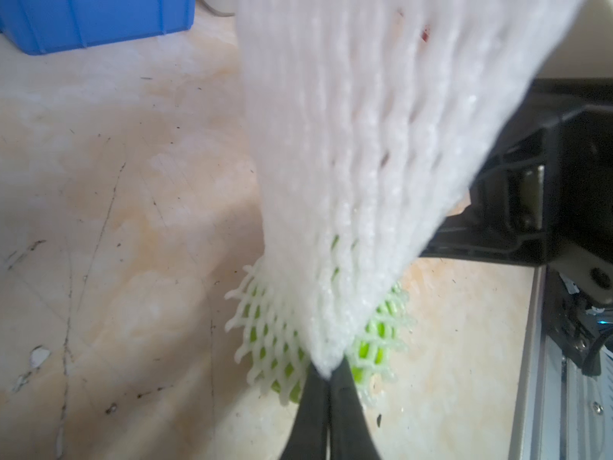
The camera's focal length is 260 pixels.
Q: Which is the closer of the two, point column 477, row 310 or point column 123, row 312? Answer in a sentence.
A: The nearer one is point column 123, row 312.
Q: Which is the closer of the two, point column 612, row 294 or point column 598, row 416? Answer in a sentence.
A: The nearer one is point column 612, row 294.
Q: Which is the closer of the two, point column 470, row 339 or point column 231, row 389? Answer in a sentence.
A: The nearer one is point column 231, row 389.
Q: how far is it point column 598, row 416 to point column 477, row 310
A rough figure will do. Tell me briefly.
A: roughly 15 cm
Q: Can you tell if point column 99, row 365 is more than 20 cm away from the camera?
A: No.
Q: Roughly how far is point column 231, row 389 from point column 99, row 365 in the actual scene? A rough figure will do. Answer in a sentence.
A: My estimate is 6 cm.
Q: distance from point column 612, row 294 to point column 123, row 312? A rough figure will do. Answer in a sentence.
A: They're about 21 cm apart.
